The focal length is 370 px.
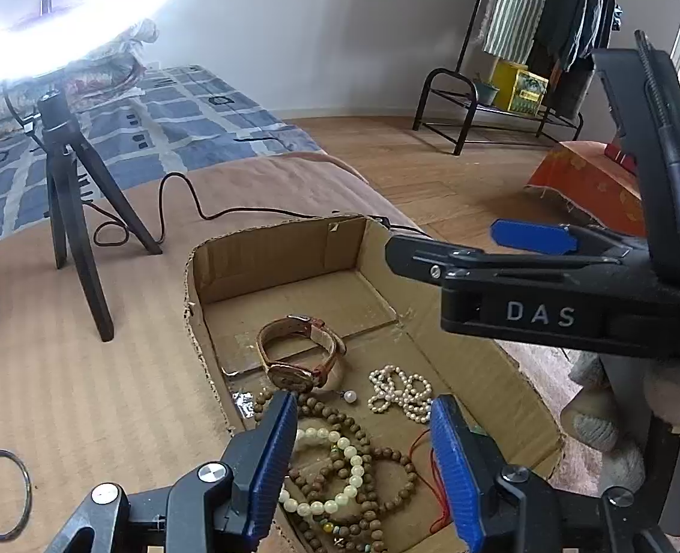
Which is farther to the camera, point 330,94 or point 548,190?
point 330,94

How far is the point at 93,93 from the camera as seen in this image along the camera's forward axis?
2.406 feet

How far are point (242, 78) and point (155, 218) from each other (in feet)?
4.33

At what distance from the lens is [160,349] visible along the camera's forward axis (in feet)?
0.88

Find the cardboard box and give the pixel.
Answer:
(485, 344)

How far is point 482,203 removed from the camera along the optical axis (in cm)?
130.6

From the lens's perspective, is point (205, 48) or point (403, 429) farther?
point (205, 48)

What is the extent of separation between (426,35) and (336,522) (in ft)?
7.18

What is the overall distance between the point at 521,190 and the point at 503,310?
1665 mm

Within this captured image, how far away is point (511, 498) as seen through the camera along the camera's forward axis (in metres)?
0.06

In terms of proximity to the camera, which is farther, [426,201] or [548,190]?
[548,190]

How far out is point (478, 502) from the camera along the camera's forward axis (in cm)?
6.2

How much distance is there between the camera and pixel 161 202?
416mm

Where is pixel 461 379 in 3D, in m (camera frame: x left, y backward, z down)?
(-0.092, -0.262, 0.077)

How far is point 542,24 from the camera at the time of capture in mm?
1481

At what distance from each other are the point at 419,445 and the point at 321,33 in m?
1.75

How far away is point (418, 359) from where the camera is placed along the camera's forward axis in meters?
0.29

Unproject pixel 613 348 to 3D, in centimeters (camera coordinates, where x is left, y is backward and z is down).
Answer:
(-8.0, -8.5, 1.9)
